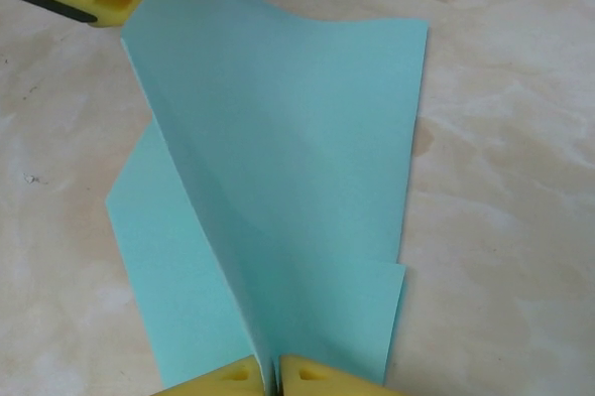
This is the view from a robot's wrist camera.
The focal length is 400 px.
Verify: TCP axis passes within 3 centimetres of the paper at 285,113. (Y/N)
N
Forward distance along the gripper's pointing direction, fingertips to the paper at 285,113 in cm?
7.5
